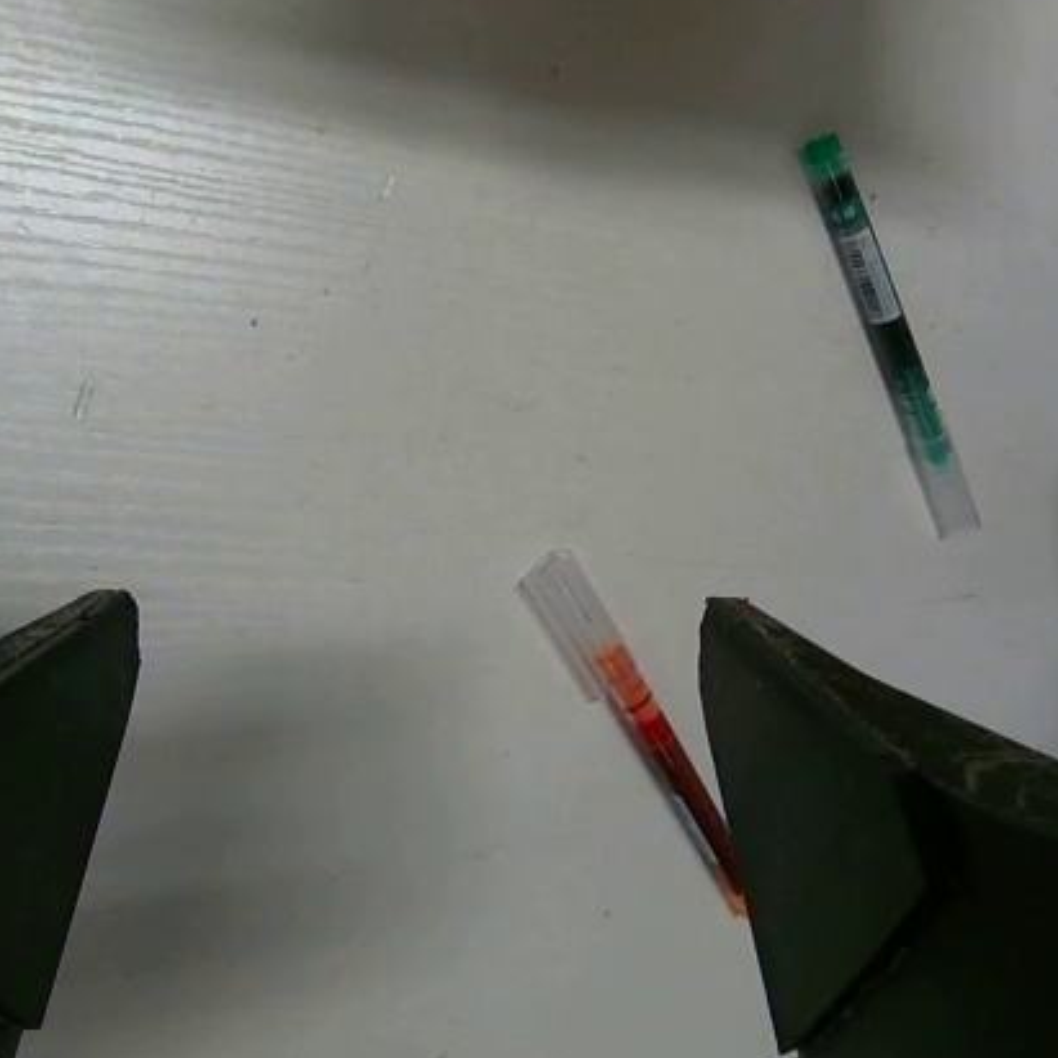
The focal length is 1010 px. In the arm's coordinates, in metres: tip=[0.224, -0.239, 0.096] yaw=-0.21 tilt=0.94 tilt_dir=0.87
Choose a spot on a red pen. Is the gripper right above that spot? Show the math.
Red pen: at (637, 729)
Spot straight below the gripper: (224, 552)
Error right in the image ≈ 0.114 m
Error up in the image ≈ -0.057 m
Image right, in the arm's axes = (cos(yaw), sin(yaw)) = (cos(-0.21), sin(-0.21)) = (0.978, -0.208)
Image up, in the arm's axes = (-sin(yaw), cos(yaw)) = (0.208, 0.978)
Move = error right · image right + error up · image up = 0.114 · (0.978, -0.208) + (-0.057) · (0.208, 0.978) = (0.100, -0.079) m
Target = tip + move = (0.224, -0.239) + (0.100, -0.079) = (0.324, -0.318) m
Distance to move = √(0.100² + (-0.079)²) = 0.127 m
Lined up (within 0.02 m)? 0.127 ≥ 0.02, so no
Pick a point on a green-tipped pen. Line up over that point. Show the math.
Green-tipped pen: at (886, 338)
Spot straight below the gripper: (224, 552)
Error right in the image ≈ 0.208 m
Error up in the image ≈ 0.052 m
Image right, in the arm's axes = (cos(yaw), sin(yaw)) = (cos(-0.21), sin(-0.21)) = (0.978, -0.208)
Image up, in the arm's axes = (-sin(yaw), cos(yaw)) = (0.208, 0.978)
Move = error right · image right + error up · image up = 0.208 · (0.978, -0.208) + 0.052 · (0.208, 0.978) = (0.214, 0.008) m
Target = tip + move = (0.224, -0.239) + (0.214, 0.008) = (0.438, -0.231) m
Distance to move = √(0.214² + 0.008²) = 0.214 m
Lined up to begin with (within 0.02 m)? 0.214 ≥ 0.02, so no
